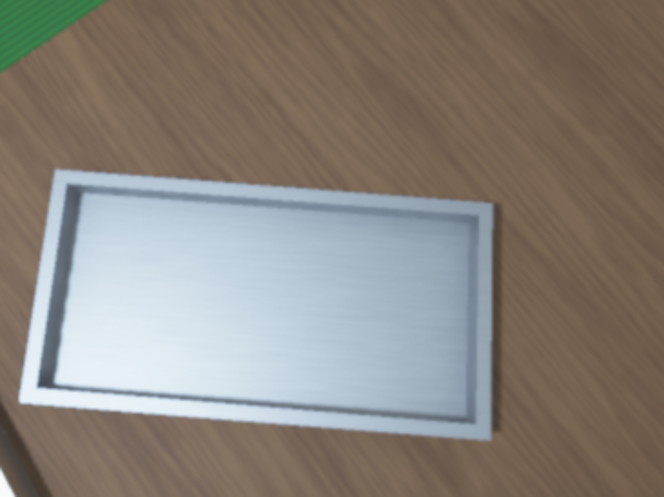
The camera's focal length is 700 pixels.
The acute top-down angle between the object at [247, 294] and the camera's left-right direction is 3°.
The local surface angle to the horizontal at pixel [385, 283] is 0°.
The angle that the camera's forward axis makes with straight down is 12°.
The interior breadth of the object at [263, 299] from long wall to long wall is 3.8 in.
